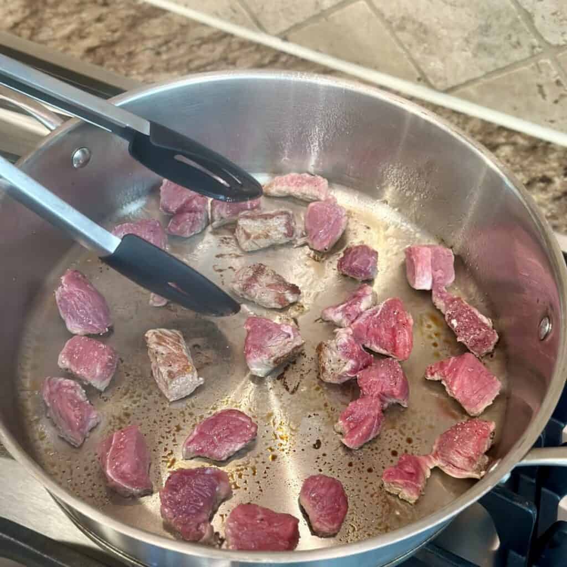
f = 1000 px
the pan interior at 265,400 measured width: 28 cm
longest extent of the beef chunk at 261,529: 4 cm
